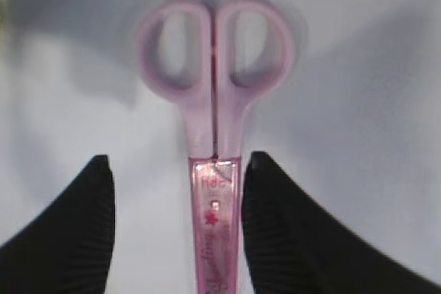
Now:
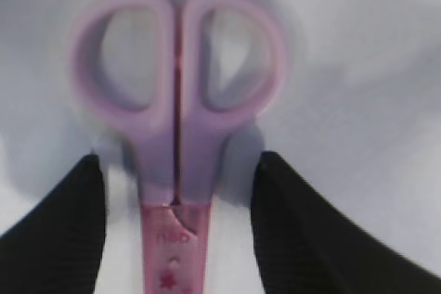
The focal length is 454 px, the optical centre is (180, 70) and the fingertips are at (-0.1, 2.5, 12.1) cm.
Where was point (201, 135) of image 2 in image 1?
[232, 105]
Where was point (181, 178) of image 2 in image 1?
[218, 137]
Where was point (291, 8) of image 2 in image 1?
[297, 10]
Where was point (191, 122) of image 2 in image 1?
[224, 95]
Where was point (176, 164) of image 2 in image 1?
[214, 126]
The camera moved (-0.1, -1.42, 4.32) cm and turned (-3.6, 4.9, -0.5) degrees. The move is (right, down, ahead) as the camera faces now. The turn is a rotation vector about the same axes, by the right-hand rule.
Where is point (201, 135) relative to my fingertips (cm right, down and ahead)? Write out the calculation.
Same point in image 1: (232, 105)
Lens distortion: small
Without the rotation = (232, 105) rotated by (3.6, -4.9, 0.5) degrees = (193, 77)
Disparity in y = 77 − 135 = -58 px
Pixels from centre = 77 − 70 = 7 px
Depth = (focal length × move down − pixels from centre × move ahead) ÷ disparity = (454 × (-1.42) − 7 × 4.32) ÷ (-58) = (-644.68 − 30.24) ÷ (-58) = -674.92 ÷ (-58) = 11.6 cm
Right of the camera = (x − centre x) × depth ÷ focal length = (201 − 180) × 11.6 ÷ 454 = 0.5 cm
Down from the camera = (y − centre y) × depth ÷ focal length = (135 − 70) × 11.6 ÷ 454 = 1.7 cm
From the fingertips = (right, down, depth) − fingertips = (0.5, 1.7, 11.6) − (-0.1, 2.5, 12.1) = (0.6, -0.8, -0.5) cm
Would the fingertips close on that exact spot? maybe
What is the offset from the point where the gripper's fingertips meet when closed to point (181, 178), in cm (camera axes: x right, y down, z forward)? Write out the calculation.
Same point in image 1: (218, 137)
Lens distortion: small
Without the rotation = (218, 137) rotated by (3.6, -4.9, 0.5) degrees = (178, 108)
Disparity in y = 108 − 178 = -70 px
Pixels from centre = 108 − 70 = 38 px
Depth = (focal length × move down − pixels from centre × move ahead) ÷ disparity = (454 × (-1.42) − 38 × 4.32) ÷ (-70) = (-644.68 − 164.16) ÷ (-70) = -808.84 ÷ (-70) = 11.6 cm
Right of the camera = (x − centre x) × depth ÷ focal length = (181 − 180) × 11.6 ÷ 454 = 0.0 cm
Down from the camera = (y − centre y) × depth ÷ focal length = (178 − 70) × 11.6 ÷ 454 = 2.8 cm
From the fingertips = (right, down, depth) − fingertips = (0.0, 2.8, 11.6) − (-0.1, 2.5, 12.1) = (0.1, 0.3, -0.5) cm
Would the fingertips close on that exact spot? yes
